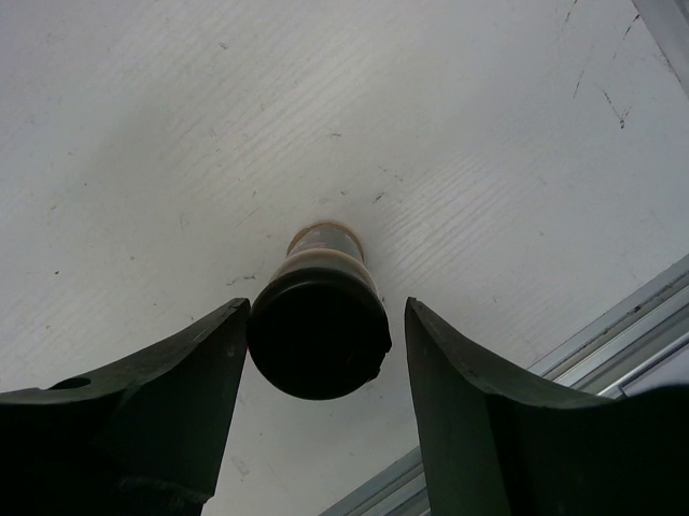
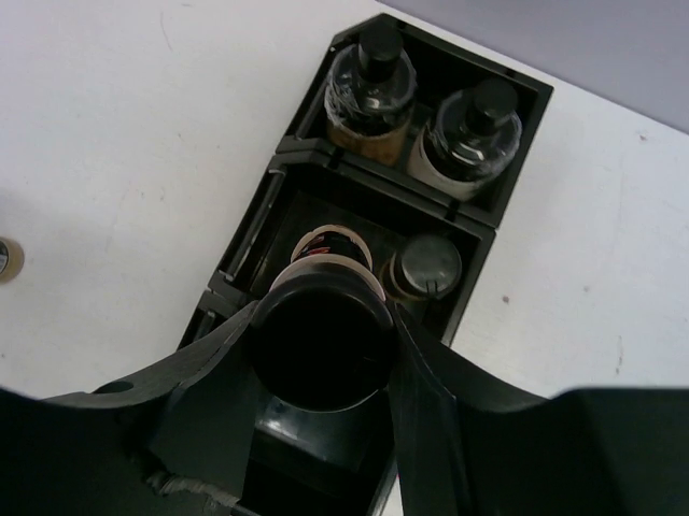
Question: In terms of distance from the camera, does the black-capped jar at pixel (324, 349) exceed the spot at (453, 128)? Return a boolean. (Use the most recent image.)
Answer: false

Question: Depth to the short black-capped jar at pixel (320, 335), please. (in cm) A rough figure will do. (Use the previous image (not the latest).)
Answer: 12

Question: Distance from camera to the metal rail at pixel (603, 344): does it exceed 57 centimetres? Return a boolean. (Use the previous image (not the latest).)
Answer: false

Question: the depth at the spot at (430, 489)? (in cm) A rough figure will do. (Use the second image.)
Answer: 7

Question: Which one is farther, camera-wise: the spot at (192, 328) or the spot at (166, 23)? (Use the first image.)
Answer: spot at (166, 23)

